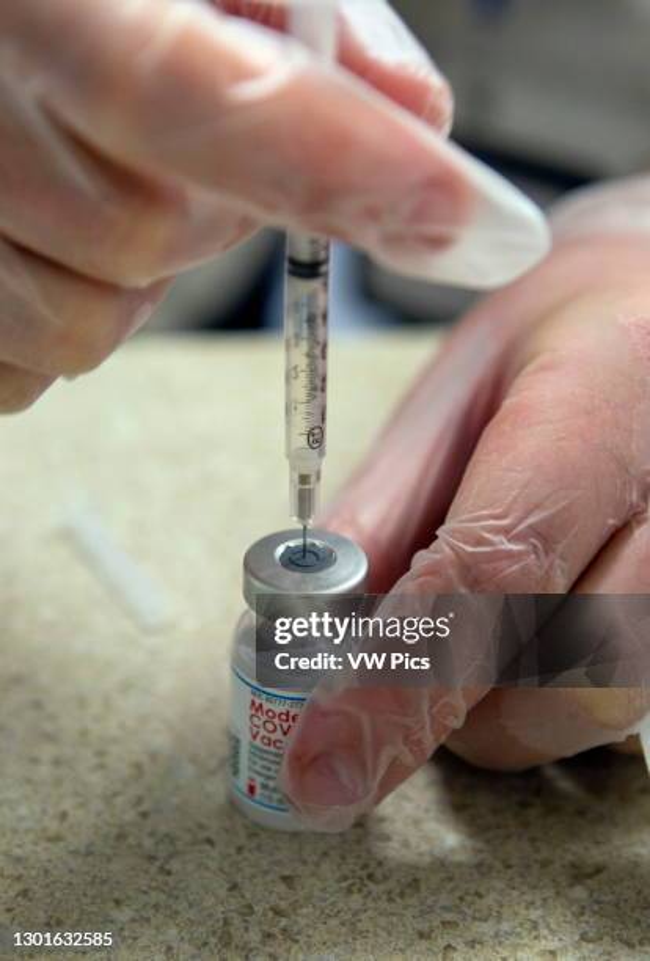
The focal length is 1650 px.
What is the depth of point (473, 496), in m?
0.275
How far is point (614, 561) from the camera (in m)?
0.277
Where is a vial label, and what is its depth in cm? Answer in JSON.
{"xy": [259, 740], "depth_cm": 27.2}
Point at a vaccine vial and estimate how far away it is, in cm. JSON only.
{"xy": [264, 701], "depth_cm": 26.8}
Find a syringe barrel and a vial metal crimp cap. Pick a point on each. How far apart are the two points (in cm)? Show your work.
Syringe barrel: pixel (306, 354), depth ~ 27.2 cm
Vial metal crimp cap: pixel (303, 566), depth ~ 27.2 cm
Gap across the image ~ 3.5 cm
Depth gap = 27.2 - 27.2 = 0.0 cm
Distance = sqrt(gap across the image**2 + depth gap**2) = sqrt(3.5**2 + 0.0**2) = 3.5 cm
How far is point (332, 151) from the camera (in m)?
0.234
